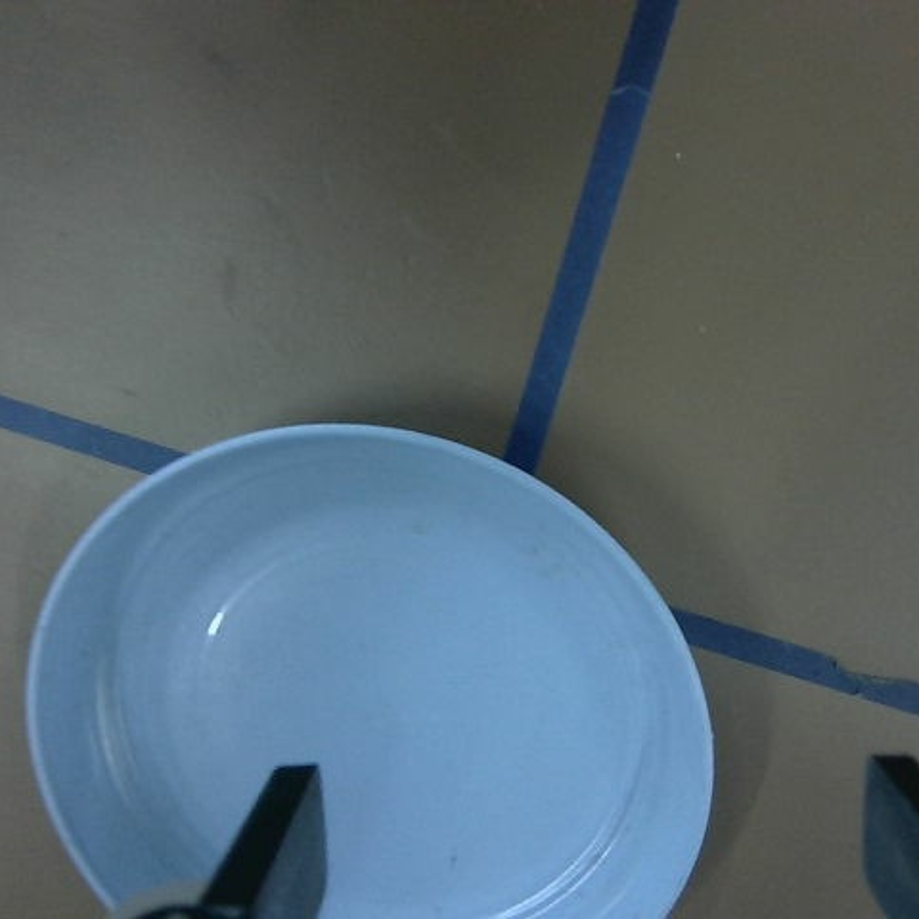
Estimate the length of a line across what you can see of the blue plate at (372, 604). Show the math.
True size ≈ 18.8 cm
Opposite edges: (29, 672), (695, 672)
Size in pixels = 695 − 29 = 666 px
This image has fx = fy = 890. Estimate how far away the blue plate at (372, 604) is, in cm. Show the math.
Depth = focal length × true size ÷ size in pixels = 890 × 18.8 ÷ 666 = 25.1 cm
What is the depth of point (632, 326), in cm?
23.9
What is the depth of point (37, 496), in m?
0.27
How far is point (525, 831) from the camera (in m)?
0.27
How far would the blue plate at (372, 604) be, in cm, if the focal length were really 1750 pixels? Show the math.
Depth = focal length × true size ÷ size in pixels = 1750 × 18.8 ÷ 666 = 49.4 cm
